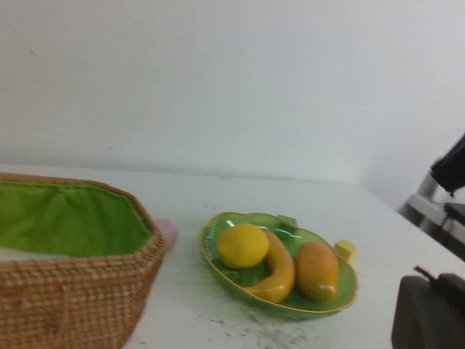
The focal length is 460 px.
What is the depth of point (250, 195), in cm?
91.9
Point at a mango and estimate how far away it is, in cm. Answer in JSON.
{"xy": [318, 265], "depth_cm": 63.4}
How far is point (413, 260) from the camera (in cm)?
88.7
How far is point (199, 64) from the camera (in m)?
0.818
